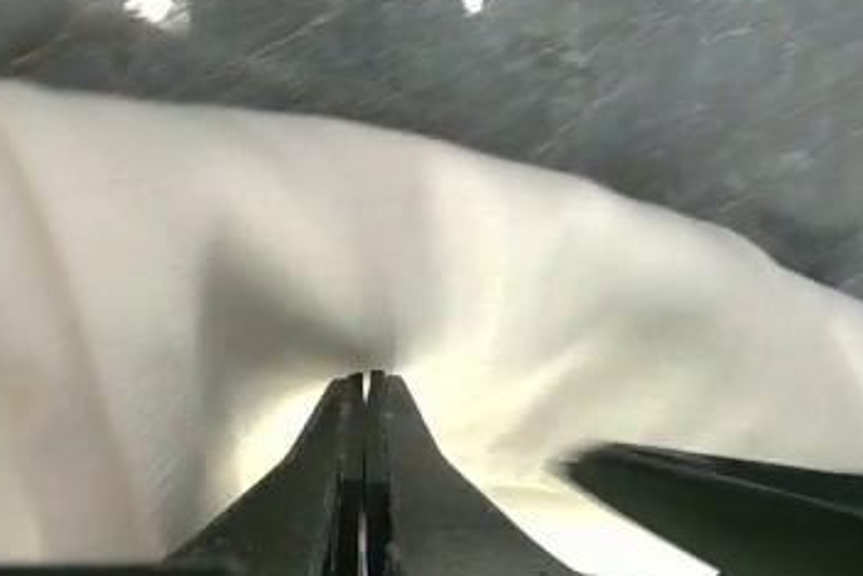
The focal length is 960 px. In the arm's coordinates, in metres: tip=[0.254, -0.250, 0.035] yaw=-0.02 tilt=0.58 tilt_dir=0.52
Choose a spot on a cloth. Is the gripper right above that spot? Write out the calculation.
Cloth: at (77, 312)
Spot straight below the gripper: (288, 306)
Offset right in the picture ≈ -0.040 m
Offset up in the picture ≈ 0.030 m
Picture right, in the arm's axes = (cos(yaw), sin(yaw)) = (cos(-0.02), sin(-0.02)) = (1.000, -0.020)
Picture up, in the arm's axes = (-sin(yaw), cos(yaw)) = (0.020, 1.000)
Move = offset right * picture right + offset up * picture up = -0.040 * (1.000, -0.020) + 0.030 * (0.020, 1.000) = (-0.039, 0.031) m
Target = tip + move = (0.254, -0.250) + (-0.039, 0.031) = (0.215, -0.219) m
Distance to move = sqrt((-0.039)^2 + 0.031^2) = 0.050 m
Lined up (within 0.02 m)? 0.050 >= 0.02, so no
